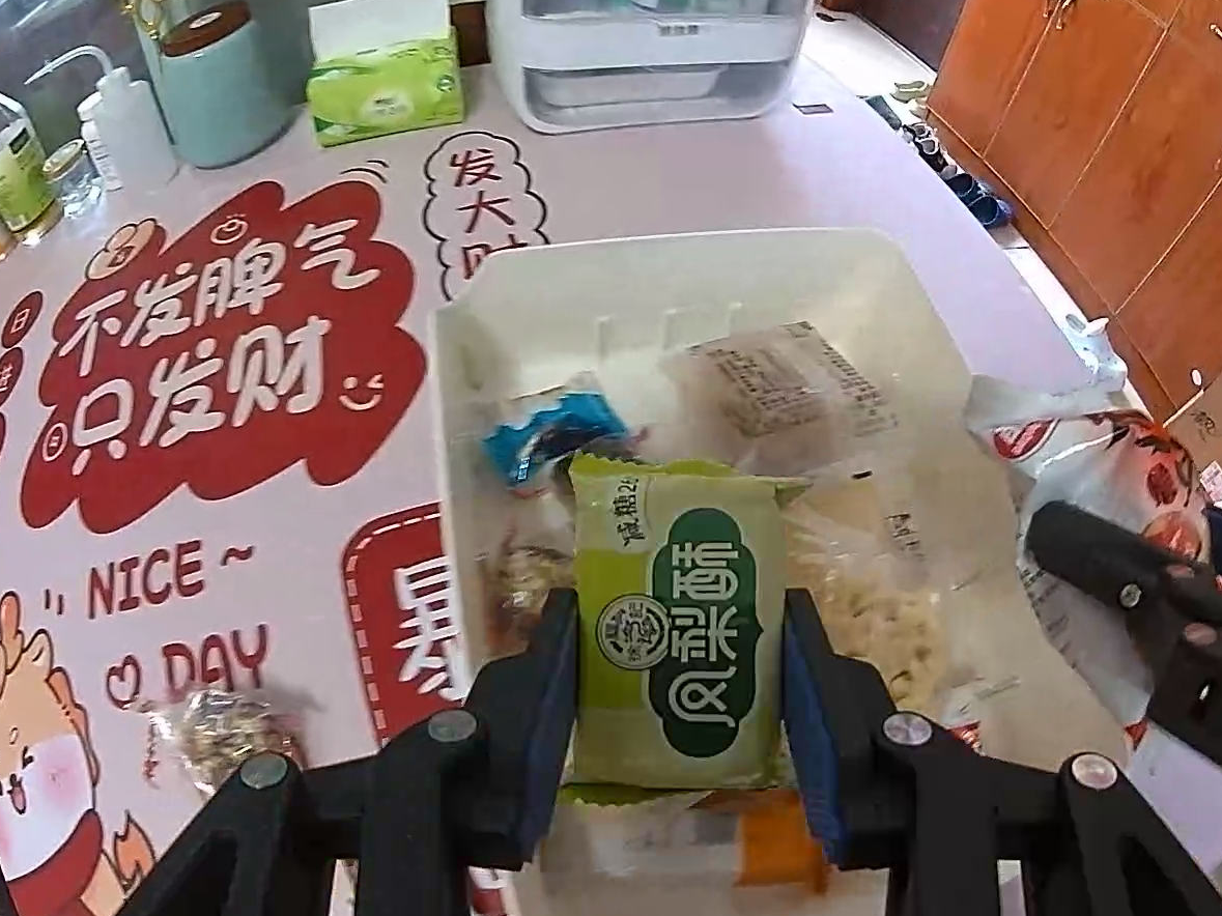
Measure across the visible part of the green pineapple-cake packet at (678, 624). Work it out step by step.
True size ≈ 3.5 cm
Edge pixels: (580, 619), (780, 630)
Apparent size = √((780 - 580)² + (630 - 619)²) = 200 px
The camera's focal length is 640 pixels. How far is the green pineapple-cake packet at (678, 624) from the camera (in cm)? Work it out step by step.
Depth = focal length × true size / apparent size = 640 × 3.5 / 200 = 11.2 cm
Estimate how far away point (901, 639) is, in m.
0.24
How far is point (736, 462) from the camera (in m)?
0.28
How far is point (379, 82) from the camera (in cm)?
41.3
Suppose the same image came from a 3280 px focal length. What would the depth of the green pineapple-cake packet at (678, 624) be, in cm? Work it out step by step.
Depth = focal length × true size / apparent size = 3280 × 3.5 / 200 = 57.4 cm
